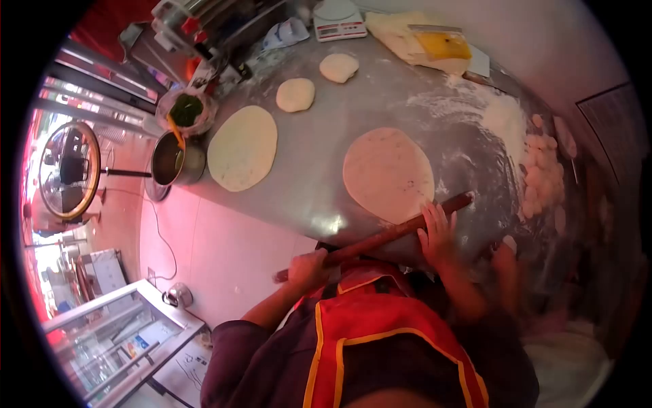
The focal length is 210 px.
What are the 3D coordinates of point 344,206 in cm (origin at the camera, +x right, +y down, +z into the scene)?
(1.2, -0.1, 51.0)

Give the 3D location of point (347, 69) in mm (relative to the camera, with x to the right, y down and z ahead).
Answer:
(23, -363, 464)

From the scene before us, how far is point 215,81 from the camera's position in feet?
1.593

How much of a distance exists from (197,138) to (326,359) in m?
0.623

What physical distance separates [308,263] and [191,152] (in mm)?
440

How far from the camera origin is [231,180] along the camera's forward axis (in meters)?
0.500

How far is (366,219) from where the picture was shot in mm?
511

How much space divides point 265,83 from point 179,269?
1.626 m

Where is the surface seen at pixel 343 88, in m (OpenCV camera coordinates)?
(0.011, -0.316, 0.492)

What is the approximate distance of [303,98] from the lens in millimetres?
474

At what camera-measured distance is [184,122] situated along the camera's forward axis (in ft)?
1.607

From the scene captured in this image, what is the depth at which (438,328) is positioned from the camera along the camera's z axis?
8.78 inches

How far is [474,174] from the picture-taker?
498 millimetres

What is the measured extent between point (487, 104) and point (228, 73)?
79.0 centimetres

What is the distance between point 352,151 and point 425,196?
215mm

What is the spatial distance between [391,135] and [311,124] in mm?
203

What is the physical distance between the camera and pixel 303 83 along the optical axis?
473mm

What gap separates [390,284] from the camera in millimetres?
457
